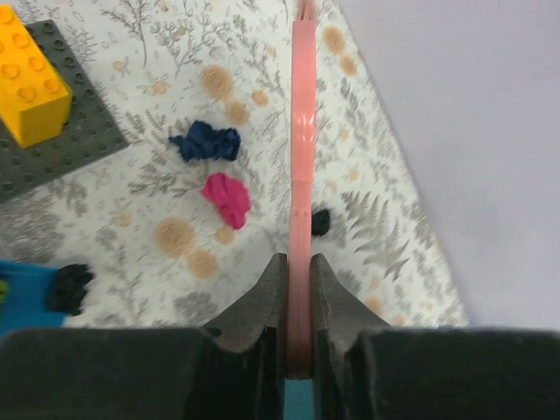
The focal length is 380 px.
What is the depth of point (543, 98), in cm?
41.2
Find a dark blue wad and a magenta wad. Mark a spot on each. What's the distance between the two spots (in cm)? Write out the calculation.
Dark blue wad: at (206, 142), depth ≈ 40.5 cm
Magenta wad: at (227, 197), depth ≈ 39.9 cm
Offset across the image ≈ 6.4 cm
Depth offset = 40.5 - 39.9 = 0.6 cm
Total distance = sqrt(offset across the image^2 + depth offset^2) = sqrt(6.4^2 + 0.6^2) = 6.4 cm
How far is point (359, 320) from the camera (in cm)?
8.3
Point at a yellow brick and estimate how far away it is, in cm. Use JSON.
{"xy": [10, 74], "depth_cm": 23.7}
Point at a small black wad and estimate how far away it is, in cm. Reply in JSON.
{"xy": [321, 222], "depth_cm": 47.2}
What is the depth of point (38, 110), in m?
0.25
